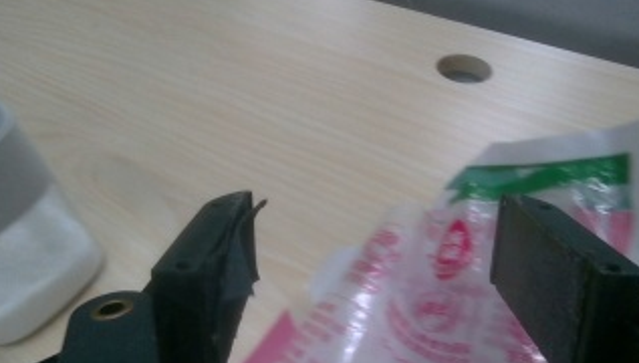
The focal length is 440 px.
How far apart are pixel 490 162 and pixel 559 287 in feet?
0.445

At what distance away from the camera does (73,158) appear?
0.329 meters

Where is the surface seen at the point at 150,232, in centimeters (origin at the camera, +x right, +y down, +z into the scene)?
(-10.6, 3.2, 27.7)

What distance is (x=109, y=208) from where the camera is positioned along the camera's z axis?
293mm

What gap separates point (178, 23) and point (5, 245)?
0.341 meters

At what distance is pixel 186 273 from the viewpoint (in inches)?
2.71

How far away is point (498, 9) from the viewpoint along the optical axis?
177.3 cm

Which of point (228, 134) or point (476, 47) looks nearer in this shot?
point (228, 134)

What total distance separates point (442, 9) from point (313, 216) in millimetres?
1743

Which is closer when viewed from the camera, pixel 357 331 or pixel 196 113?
pixel 357 331

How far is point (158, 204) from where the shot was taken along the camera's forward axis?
0.294 metres

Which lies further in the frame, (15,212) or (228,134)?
(228,134)

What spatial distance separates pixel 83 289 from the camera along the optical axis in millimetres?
247

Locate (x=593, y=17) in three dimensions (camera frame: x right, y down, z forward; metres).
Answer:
(1.090, -0.653, 1.706)

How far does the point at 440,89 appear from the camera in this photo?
373mm

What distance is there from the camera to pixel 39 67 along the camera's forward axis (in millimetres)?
420

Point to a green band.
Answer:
(543,178)

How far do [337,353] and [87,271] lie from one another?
0.506 feet
